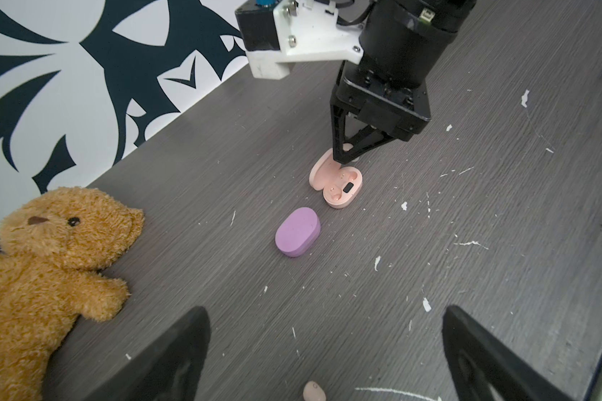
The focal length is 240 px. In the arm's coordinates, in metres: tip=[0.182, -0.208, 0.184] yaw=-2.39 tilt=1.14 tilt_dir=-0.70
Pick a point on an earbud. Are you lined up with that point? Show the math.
Earbud: at (314, 394)
Spot straight below the gripper: (367, 358)
Error right in the image: about -0.049 m
Error up in the image: about -0.025 m
Image right, in the arm's axes = (cos(yaw), sin(yaw)) = (cos(-2.39), sin(-2.39)) = (-0.731, -0.683)
Image up, in the arm's axes = (-sin(yaw), cos(yaw)) = (0.683, -0.731)
Move = error right * image right + error up * image up = -0.049 * (-0.731, -0.683) + (-0.025) * (0.683, -0.731) = (0.019, 0.052) m
Goal = tip + move = (0.182, -0.208) + (0.019, 0.052) = (0.201, -0.156) m
Length of the move = sqrt(0.019^2 + 0.052^2) = 0.055 m
Lined up (within 0.02 m)? 0.055 >= 0.02, so no
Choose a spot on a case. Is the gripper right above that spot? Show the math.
Case: at (336, 187)
Spot straight below the gripper: (367, 358)
Error right in the image: about -0.017 m
Error up in the image: about 0.174 m
Image right, in the arm's axes = (cos(yaw), sin(yaw)) = (cos(-2.39), sin(-2.39)) = (-0.731, -0.683)
Image up, in the arm's axes = (-sin(yaw), cos(yaw)) = (0.683, -0.731)
Move = error right * image right + error up * image up = -0.017 * (-0.731, -0.683) + 0.174 * (0.683, -0.731) = (0.131, -0.116) m
Goal = tip + move = (0.182, -0.208) + (0.131, -0.116) = (0.313, -0.324) m
Length of the move = sqrt(0.131^2 + (-0.116)^2) = 0.175 m
Lined up (within 0.02 m)? 0.175 >= 0.02, so no
